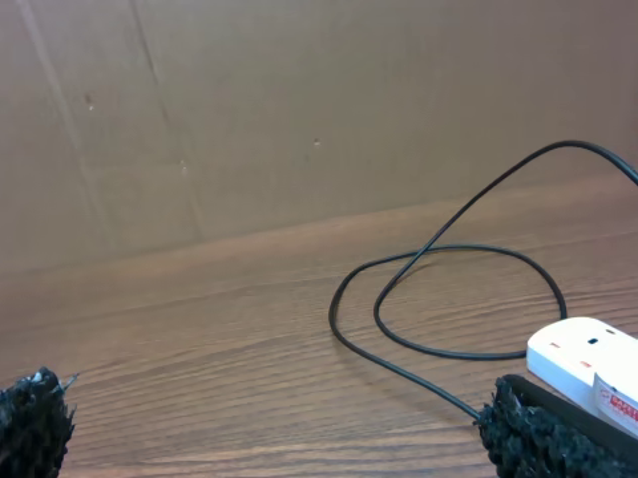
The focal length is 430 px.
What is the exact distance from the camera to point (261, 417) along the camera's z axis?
328 mm

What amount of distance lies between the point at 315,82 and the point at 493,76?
230 mm

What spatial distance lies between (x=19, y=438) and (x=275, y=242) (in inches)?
20.86

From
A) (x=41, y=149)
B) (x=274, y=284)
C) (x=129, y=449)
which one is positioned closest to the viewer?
(x=129, y=449)

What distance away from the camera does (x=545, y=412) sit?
80mm

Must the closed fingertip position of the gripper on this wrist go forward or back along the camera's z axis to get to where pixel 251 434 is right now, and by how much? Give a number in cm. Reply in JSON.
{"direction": "forward", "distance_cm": 22.1}

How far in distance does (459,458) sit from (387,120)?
43.2 centimetres

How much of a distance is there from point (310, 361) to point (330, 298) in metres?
0.10

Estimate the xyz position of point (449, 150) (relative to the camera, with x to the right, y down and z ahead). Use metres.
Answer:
(0.180, -0.122, 0.611)

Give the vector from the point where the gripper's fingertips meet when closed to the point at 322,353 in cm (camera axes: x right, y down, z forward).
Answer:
(1.0, 6.7, 28.8)

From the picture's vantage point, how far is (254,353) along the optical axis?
15.62 inches

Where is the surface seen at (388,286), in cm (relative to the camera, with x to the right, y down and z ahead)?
(7.2, 4.9, 45.5)

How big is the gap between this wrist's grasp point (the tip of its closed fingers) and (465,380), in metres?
0.28

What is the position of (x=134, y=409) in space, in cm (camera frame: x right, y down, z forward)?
(-15.6, 14.5, 35.4)

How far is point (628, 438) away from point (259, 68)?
21.99 inches

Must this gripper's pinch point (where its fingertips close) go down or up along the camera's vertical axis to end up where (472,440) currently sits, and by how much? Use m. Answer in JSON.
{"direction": "down", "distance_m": 0.096}

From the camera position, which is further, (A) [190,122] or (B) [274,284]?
(A) [190,122]

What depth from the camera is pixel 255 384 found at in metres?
0.36

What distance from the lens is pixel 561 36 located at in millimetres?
555

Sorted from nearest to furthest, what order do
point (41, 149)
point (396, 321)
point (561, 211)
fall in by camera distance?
1. point (396, 321)
2. point (561, 211)
3. point (41, 149)

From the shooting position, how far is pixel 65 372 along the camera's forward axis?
412 millimetres

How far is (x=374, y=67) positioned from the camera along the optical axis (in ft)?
1.83

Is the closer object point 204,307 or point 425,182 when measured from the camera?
point 204,307

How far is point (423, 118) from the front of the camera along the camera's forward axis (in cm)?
59.1

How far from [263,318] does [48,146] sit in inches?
16.14

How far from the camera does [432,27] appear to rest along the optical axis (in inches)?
21.35

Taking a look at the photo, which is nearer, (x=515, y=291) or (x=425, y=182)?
(x=515, y=291)
